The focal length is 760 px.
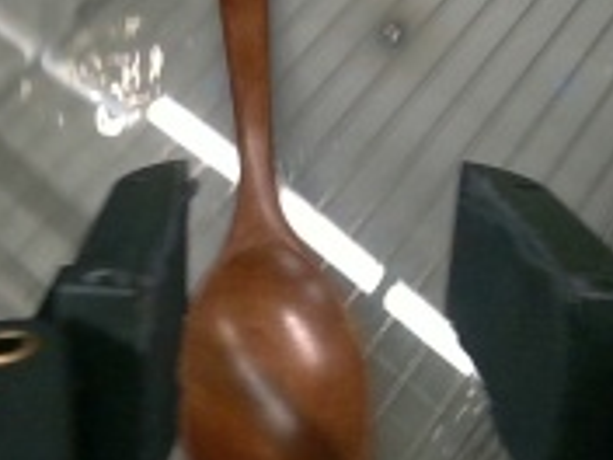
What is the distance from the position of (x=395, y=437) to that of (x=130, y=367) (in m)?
0.118

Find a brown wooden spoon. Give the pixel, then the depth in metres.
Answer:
[259, 322], 0.165 metres

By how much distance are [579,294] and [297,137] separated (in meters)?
0.135

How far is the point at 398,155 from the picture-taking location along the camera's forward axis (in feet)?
0.657

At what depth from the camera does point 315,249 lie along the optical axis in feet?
0.624

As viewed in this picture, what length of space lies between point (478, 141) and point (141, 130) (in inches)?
3.53

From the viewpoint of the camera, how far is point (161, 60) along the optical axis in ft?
0.680

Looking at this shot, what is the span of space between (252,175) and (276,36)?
49 mm

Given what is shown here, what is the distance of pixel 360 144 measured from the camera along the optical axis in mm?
201

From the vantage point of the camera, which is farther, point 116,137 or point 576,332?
point 116,137

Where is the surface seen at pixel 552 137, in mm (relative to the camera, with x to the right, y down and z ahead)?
(64, -25, 203)

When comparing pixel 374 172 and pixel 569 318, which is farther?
pixel 374 172

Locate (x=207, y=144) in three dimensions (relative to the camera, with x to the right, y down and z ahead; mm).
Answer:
(-27, -23, 199)

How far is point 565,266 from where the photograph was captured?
0.250 feet

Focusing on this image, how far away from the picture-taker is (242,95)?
19.6cm

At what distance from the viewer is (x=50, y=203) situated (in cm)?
19.2

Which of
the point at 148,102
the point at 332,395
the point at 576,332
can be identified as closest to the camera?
the point at 576,332

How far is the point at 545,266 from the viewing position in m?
0.078
